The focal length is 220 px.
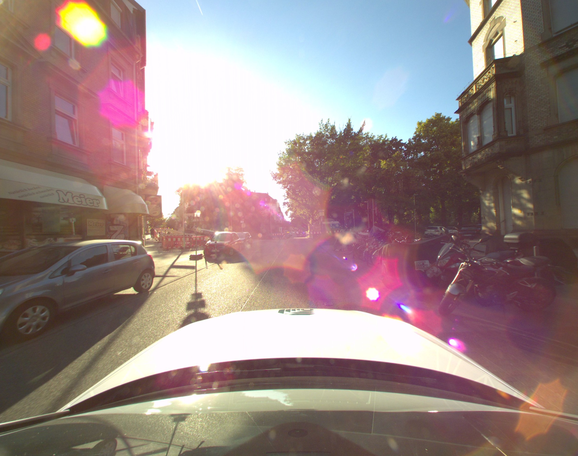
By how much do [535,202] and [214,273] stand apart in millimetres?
14318

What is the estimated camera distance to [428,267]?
524 cm

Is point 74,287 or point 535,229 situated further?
point 535,229

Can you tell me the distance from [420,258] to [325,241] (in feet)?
57.2

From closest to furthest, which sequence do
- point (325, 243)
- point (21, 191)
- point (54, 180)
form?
point (21, 191)
point (54, 180)
point (325, 243)

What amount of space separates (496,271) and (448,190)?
3596cm

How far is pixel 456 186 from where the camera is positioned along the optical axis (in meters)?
33.7

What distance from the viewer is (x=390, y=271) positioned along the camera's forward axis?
5.34m

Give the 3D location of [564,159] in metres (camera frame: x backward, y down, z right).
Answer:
(-9.07, -2.81, 11.37)

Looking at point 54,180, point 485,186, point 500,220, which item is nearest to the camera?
point 54,180

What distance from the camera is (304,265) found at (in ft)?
29.2

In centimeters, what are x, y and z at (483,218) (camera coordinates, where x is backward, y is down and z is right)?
(-1319, -52, 1159)

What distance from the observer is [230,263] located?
10785 mm

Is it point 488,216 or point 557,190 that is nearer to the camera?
point 557,190

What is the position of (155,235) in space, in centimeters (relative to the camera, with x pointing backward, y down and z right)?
(-3335, 134, -2123)

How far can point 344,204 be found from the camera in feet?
133

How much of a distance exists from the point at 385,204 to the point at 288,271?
73.8 feet

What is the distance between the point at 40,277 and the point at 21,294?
12.7 inches

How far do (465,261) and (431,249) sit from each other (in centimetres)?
190

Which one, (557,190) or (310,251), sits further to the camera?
(310,251)

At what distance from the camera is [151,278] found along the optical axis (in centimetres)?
612

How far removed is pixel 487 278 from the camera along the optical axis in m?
3.37

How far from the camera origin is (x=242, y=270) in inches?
326
